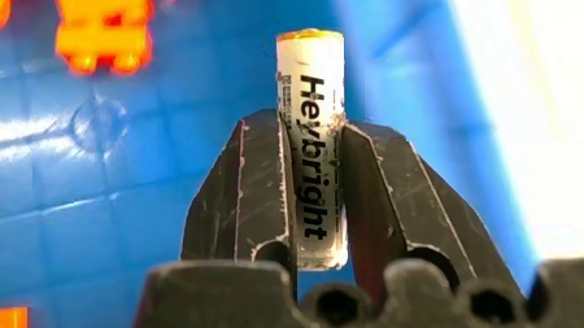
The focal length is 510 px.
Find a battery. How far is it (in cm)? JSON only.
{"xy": [309, 55], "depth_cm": 9.6}
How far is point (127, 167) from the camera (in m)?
0.183
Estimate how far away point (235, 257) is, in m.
0.063
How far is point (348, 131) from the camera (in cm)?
9.8
